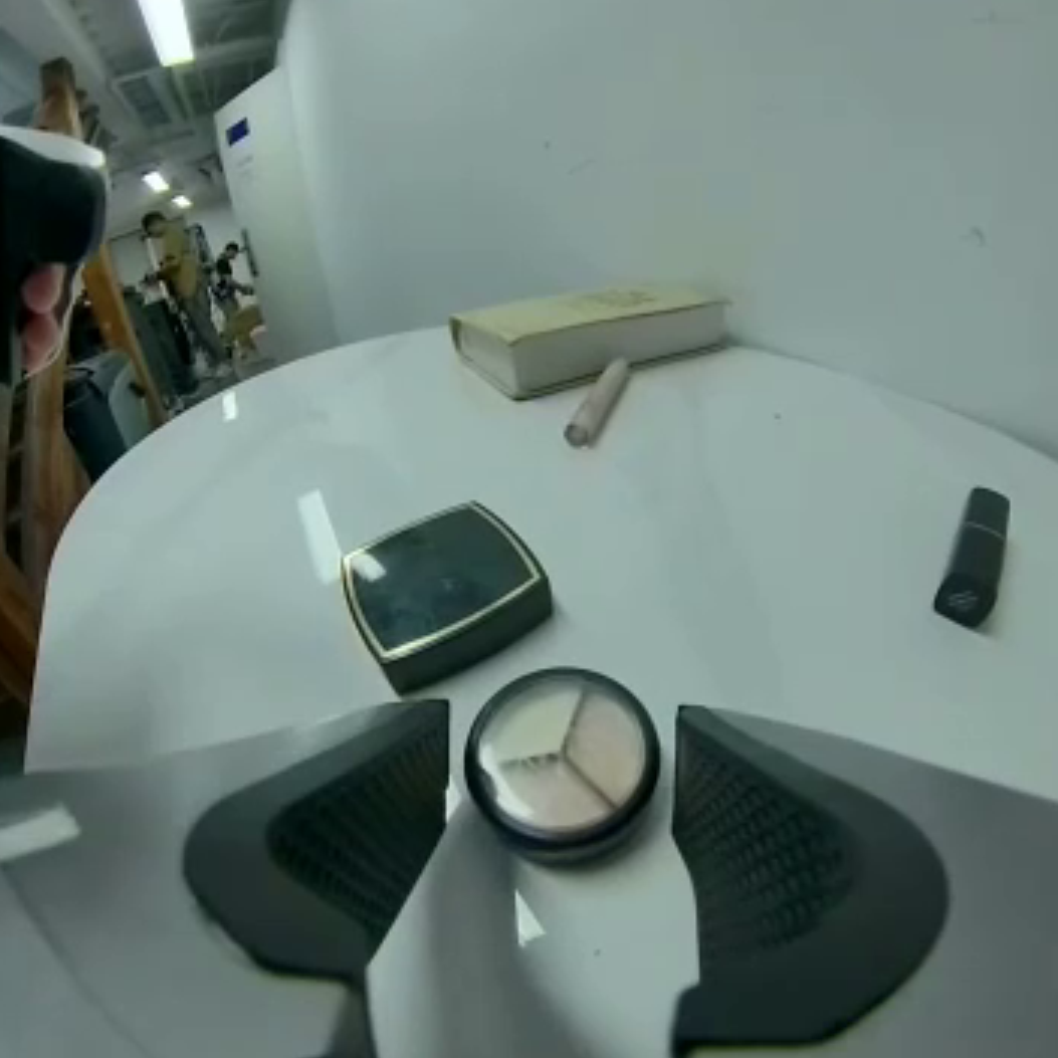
Operator: Determine whether the eyeshadow compact at (441,592) is narrower than 200 mm.
Robot: Yes
Operator: please estimate depth for the round compact at (562,752)
Use a full sentence.
Robot: The estimated depth of the round compact at (562,752) from the camera is 108 mm.
